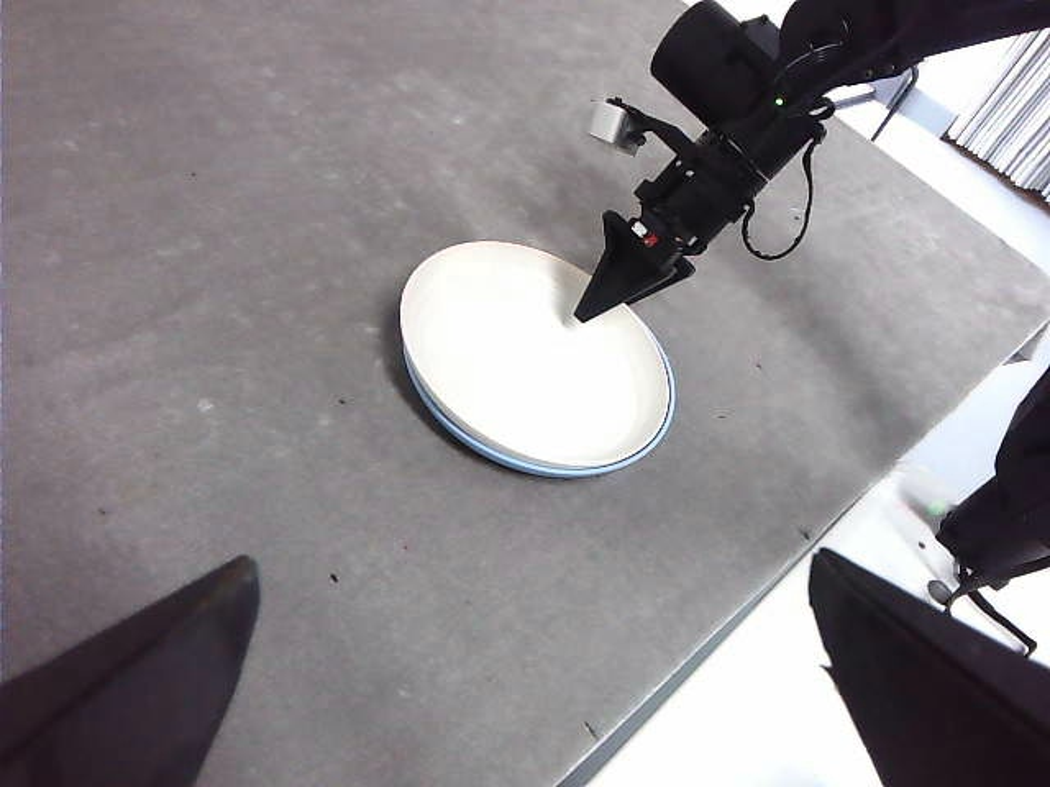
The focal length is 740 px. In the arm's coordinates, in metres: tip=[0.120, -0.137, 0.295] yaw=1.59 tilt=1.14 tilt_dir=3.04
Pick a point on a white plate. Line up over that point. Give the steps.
White plate: at (555, 392)
Spot straight below the gripper: below the image
Gap right in the image ≈ 0.079 m
Gap up in the image ≈ 0.301 m
Image right, in the arm's axes = (cos(yaw), sin(yaw)) = (cos(1.59), sin(1.59)) = (-0.019, 1.000)
Image up, in the arm's axes = (-sin(yaw), cos(yaw)) = (-1.000, -0.019)
Move = gap right × image right + gap up × image up = 0.079 × (-0.019, 1.000) + 0.301 × (-1.000, -0.019) = (-0.303, 0.073) m
Target = tip + move = (0.120, -0.137) + (-0.303, 0.073) = (-0.183, -0.064) m
Distance to move = √((-0.303)² + 0.073²) = 0.312 m
Lined up to begin with (within 0.02 m)? 0.312 ≥ 0.02, so no
